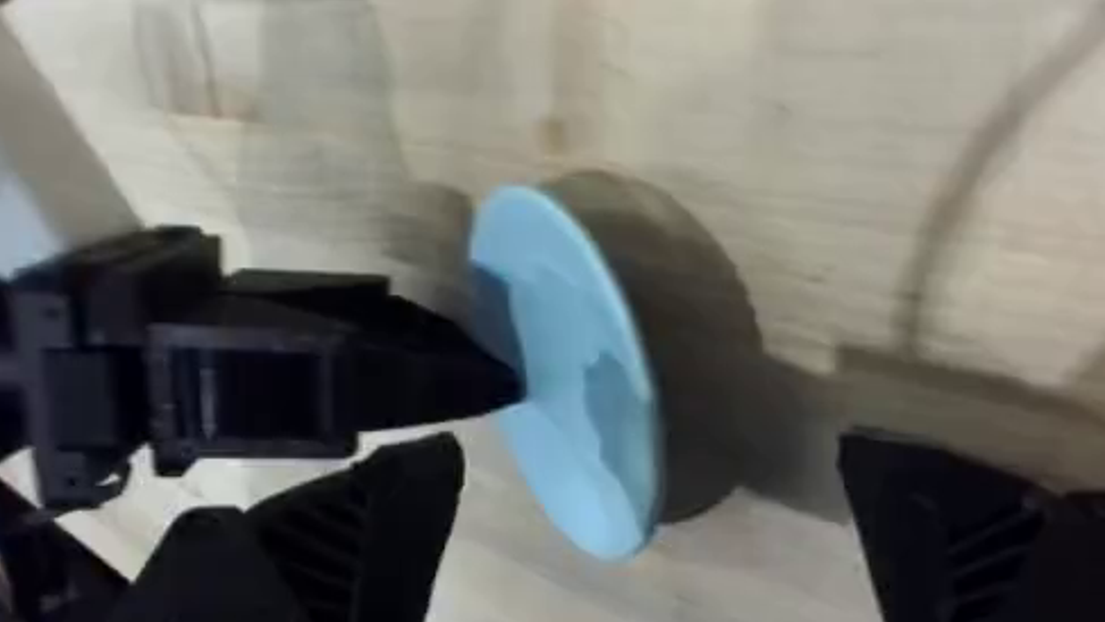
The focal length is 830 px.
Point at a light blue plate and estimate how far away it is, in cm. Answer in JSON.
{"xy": [552, 312], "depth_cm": 25.1}
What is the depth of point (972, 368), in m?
0.195
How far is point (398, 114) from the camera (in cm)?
29.1
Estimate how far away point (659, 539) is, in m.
0.277
